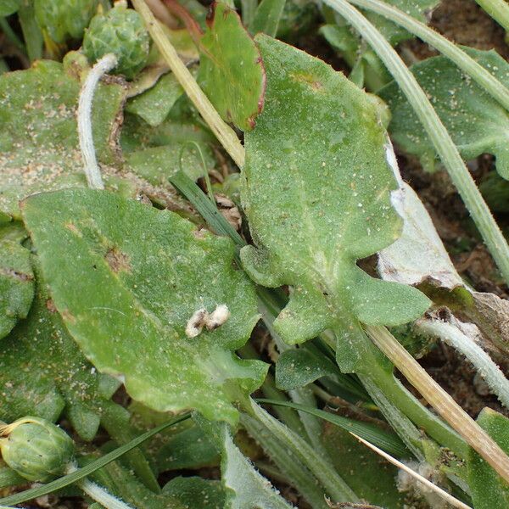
the small green leaflet at (320,203) major axis length:
5.3 cm.
the small green leaflet at (320,203) width, estimated:
2.5 cm.
straight-line distance the plant stem at (86,120) to the green flower bud at (119,40):
1.7 cm.
measured depth of the green flower bud at (119,40):
20.2 cm.
estimated width of the green flower bud at (119,40):
1.1 cm.
the small green leaflet at (320,203) camera distance:
18.0 cm.
